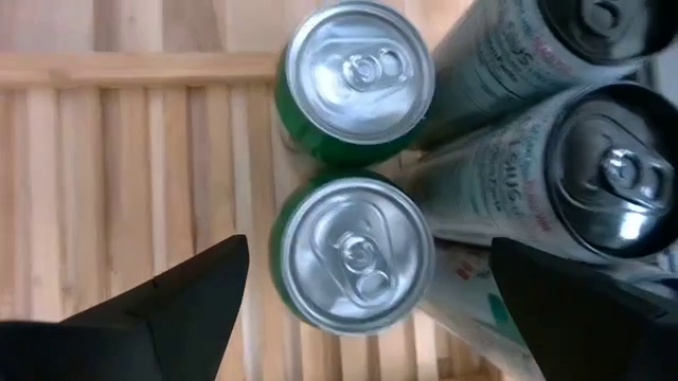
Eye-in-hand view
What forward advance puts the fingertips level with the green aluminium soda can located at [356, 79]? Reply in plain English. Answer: The along-axis distance from the fingertips to the green aluminium soda can located at [356, 79] works out to 3.2 centimetres.
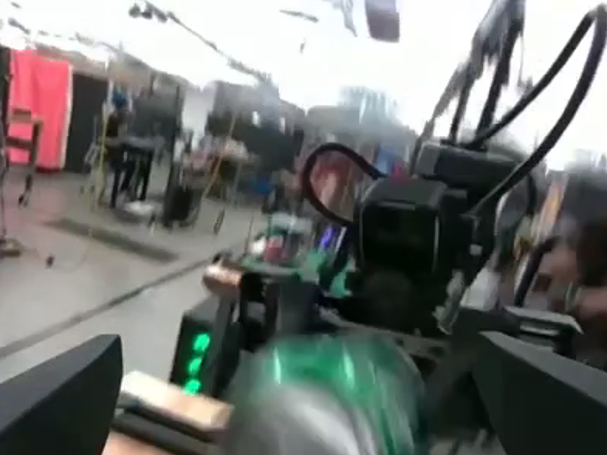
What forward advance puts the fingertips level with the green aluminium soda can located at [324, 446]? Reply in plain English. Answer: The along-axis distance from the fingertips to the green aluminium soda can located at [324, 446] works out to 4.6 centimetres.
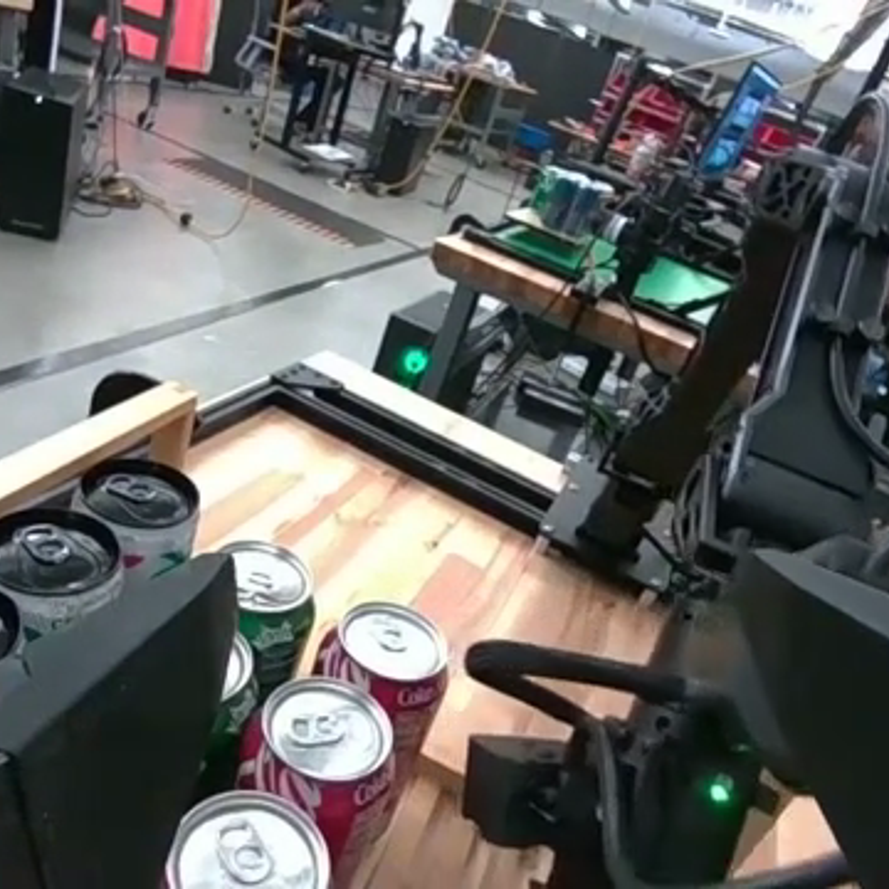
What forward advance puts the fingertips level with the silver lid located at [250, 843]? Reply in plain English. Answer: The along-axis distance from the fingertips to the silver lid located at [250, 843] works out to 11.8 centimetres.
